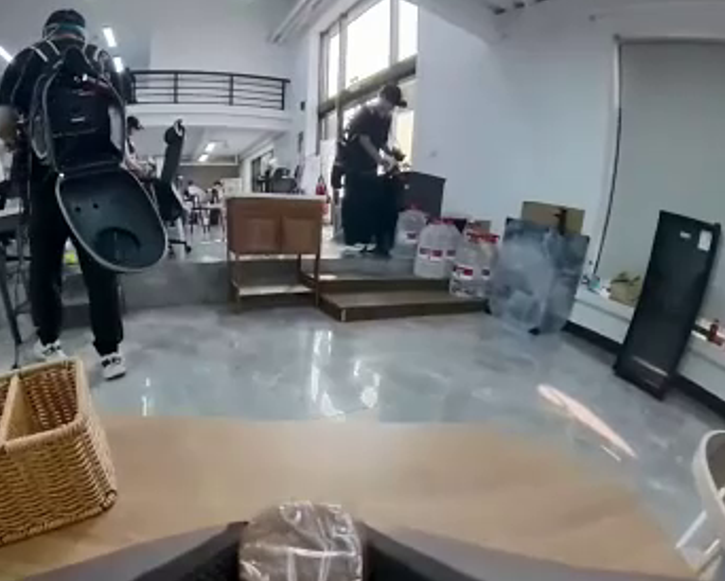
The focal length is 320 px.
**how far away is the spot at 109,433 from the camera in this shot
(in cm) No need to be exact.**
The spot at 109,433 appears at a camera distance of 26 centimeters.

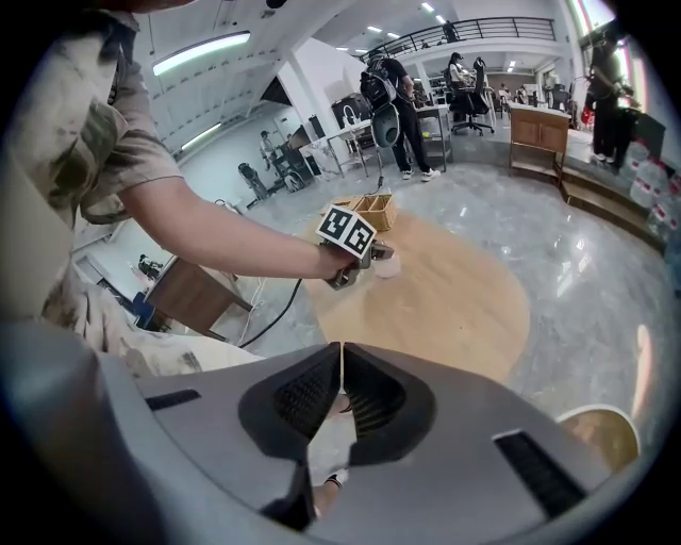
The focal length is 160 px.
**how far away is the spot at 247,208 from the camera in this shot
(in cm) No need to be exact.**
The spot at 247,208 appears at a camera distance of 475 centimeters.

